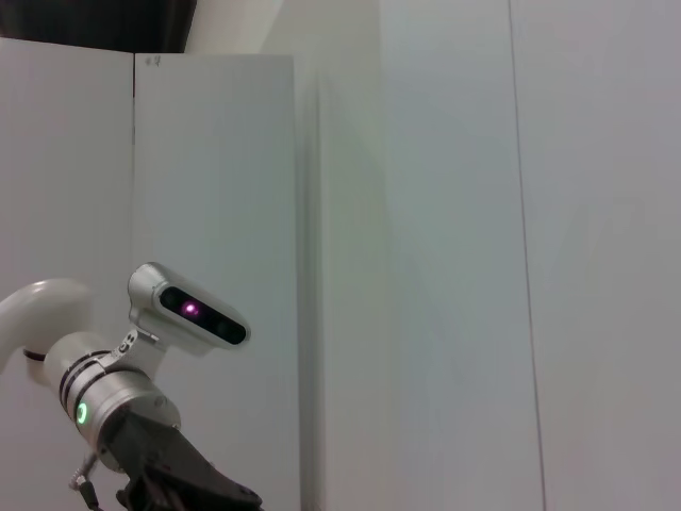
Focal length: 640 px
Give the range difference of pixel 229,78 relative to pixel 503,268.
Around 0.71 m.
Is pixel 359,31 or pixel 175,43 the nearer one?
Pixel 359,31.
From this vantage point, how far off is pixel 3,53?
Around 1.36 m.
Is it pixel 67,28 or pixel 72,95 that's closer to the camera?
Pixel 72,95.
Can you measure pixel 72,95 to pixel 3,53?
Around 0.16 m.
